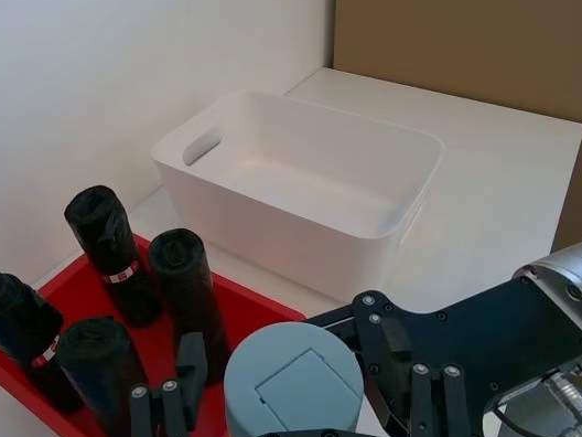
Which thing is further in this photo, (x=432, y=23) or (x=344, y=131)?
(x=432, y=23)

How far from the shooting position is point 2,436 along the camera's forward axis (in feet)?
1.242

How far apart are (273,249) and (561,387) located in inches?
12.21

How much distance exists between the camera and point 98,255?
35.8 centimetres

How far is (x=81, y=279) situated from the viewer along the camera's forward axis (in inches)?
16.96

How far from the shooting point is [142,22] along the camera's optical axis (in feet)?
1.651

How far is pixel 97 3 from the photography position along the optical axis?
44.6cm

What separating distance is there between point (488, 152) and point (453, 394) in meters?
0.609

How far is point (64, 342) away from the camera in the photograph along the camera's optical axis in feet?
0.831

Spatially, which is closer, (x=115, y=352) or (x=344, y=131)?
(x=115, y=352)

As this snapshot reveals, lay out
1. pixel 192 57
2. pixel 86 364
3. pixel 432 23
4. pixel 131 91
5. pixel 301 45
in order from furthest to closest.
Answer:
pixel 301 45
pixel 432 23
pixel 192 57
pixel 131 91
pixel 86 364

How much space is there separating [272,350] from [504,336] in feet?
0.344

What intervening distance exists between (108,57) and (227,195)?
21.9cm

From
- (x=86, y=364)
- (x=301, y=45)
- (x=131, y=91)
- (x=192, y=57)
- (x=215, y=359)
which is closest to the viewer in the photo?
(x=86, y=364)

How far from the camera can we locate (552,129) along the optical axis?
0.720 metres

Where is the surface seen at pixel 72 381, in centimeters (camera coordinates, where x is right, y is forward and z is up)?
(-13.1, 25.7, -9.7)

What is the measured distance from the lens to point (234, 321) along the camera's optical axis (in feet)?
1.379

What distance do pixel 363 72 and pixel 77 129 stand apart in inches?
23.80

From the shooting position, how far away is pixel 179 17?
21.61 inches

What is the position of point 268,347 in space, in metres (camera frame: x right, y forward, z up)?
(-0.008, 0.157, -0.046)

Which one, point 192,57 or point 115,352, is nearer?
point 115,352

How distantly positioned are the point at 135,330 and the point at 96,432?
0.101 meters

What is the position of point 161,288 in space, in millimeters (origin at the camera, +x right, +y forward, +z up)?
(-94, 313, -50)
